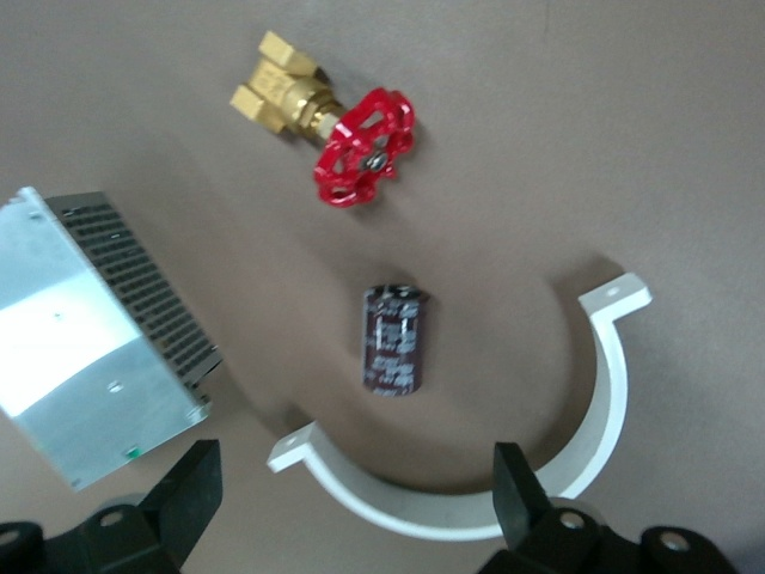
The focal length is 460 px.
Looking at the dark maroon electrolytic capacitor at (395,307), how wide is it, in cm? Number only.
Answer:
2.7
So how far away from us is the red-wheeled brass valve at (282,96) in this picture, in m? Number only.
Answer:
0.187
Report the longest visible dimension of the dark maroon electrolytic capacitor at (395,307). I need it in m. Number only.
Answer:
0.051
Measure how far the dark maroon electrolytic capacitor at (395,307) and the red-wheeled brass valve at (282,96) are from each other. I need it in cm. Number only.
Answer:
10.0
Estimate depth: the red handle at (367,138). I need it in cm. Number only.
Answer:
17.0
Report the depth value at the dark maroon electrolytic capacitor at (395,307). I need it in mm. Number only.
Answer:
207
